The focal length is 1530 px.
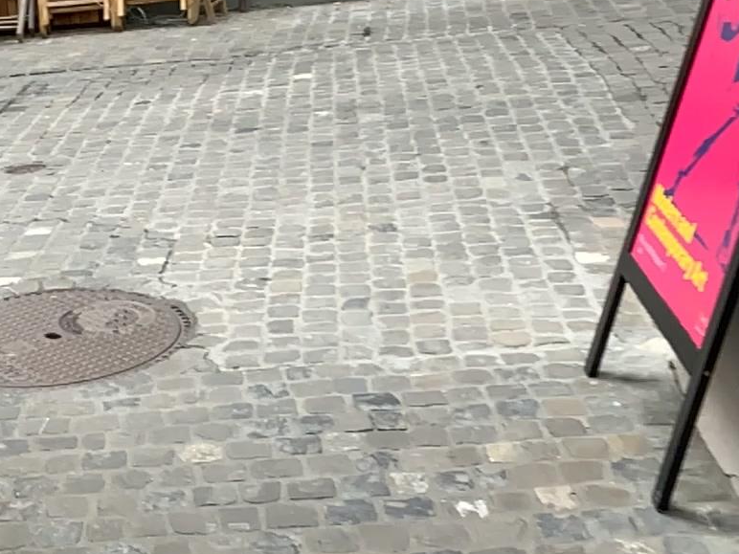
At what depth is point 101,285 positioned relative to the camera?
14.6 feet

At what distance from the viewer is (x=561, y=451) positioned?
334cm

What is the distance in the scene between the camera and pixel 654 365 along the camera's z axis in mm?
3803

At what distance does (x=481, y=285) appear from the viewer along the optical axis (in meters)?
4.31

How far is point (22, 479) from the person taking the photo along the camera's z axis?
10.6ft

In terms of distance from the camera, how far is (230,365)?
383 centimetres
